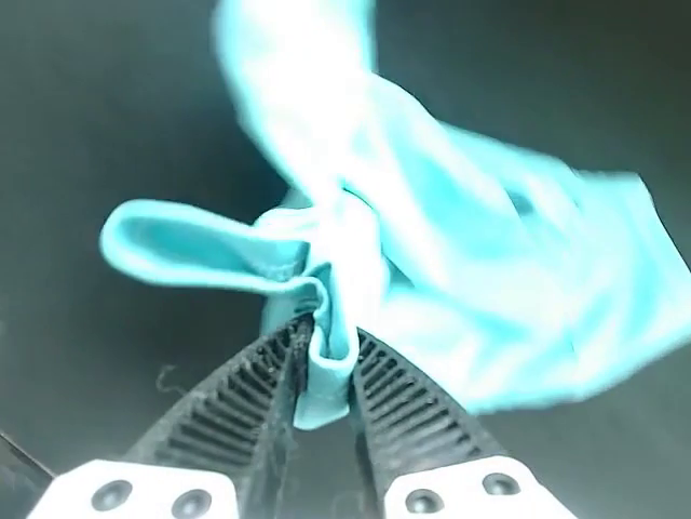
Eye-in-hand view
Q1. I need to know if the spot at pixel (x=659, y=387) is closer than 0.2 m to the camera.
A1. No.

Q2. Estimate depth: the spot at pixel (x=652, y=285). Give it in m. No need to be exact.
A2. It's roughly 0.29 m from the lens.

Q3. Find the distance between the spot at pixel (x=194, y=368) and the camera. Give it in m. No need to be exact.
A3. It's 0.29 m away.

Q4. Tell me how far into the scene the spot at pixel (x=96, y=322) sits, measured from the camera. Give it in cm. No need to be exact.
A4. Estimated at 29 cm.

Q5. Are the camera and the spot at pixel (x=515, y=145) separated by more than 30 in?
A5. No.

